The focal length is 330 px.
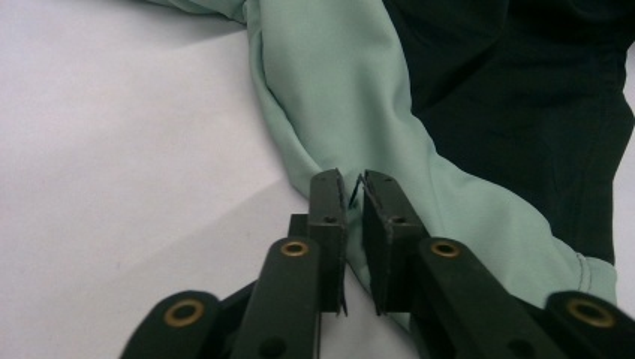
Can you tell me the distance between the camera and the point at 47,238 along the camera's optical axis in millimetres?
95

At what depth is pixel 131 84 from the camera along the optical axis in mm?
125

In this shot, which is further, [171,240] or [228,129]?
[228,129]

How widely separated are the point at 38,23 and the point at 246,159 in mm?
104

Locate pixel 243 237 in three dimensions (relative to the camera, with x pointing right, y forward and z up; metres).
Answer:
(-0.024, 0.105, -0.019)

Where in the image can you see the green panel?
[337,97]

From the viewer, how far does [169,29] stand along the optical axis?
142 millimetres

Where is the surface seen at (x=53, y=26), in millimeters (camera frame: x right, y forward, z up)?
(-108, 131, 62)

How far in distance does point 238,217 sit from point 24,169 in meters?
0.069

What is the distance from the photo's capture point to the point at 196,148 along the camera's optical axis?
0.117m

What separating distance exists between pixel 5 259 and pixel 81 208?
22 millimetres

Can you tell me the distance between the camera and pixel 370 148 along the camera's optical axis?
4.29 inches

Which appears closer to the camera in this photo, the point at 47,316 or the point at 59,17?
the point at 47,316

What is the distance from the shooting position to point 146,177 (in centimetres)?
10.9

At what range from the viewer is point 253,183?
114 millimetres

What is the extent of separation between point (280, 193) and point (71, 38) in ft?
0.360

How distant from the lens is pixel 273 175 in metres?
0.105

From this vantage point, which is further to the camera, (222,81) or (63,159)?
(222,81)
